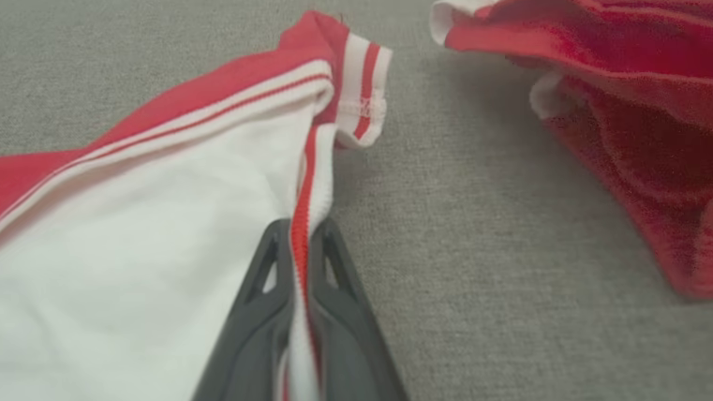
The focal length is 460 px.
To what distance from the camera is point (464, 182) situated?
0.539ft

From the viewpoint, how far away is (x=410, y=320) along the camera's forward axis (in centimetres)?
13.3

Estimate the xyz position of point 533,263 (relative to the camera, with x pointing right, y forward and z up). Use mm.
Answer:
(51, 143, -18)

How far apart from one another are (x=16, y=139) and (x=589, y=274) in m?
0.231

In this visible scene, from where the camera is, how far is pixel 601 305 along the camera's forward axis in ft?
0.441

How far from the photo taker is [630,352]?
0.126 m

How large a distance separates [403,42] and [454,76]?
36 mm

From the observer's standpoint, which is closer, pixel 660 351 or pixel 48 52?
pixel 660 351

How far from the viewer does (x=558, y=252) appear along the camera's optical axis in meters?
0.145

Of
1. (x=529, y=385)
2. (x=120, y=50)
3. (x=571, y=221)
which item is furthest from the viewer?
(x=120, y=50)

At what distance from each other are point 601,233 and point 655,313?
2.6cm

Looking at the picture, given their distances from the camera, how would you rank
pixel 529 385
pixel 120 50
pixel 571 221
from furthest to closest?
pixel 120 50 > pixel 571 221 > pixel 529 385

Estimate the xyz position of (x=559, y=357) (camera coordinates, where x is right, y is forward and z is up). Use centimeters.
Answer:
(5.1, 12.6, -4.0)

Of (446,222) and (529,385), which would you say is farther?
(446,222)

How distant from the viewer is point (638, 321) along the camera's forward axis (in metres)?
0.131

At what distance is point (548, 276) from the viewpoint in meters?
0.141

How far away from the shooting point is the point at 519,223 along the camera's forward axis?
153 millimetres

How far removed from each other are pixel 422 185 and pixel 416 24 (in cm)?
10.8

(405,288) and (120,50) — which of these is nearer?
(405,288)

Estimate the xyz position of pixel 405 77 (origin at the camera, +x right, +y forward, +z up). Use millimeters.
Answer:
(20, 204, 54)

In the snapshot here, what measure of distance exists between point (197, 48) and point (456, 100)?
13.7cm

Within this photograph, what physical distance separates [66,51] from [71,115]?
73mm

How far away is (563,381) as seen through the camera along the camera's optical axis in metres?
0.123
